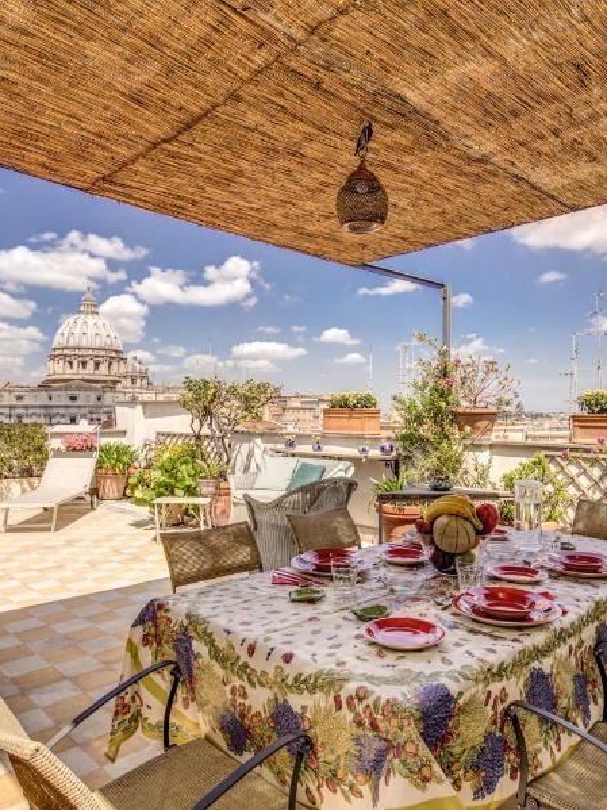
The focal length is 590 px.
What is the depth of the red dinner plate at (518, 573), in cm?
188.3
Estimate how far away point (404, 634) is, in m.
1.360
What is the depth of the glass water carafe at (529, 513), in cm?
243.6
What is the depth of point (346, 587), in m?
1.656
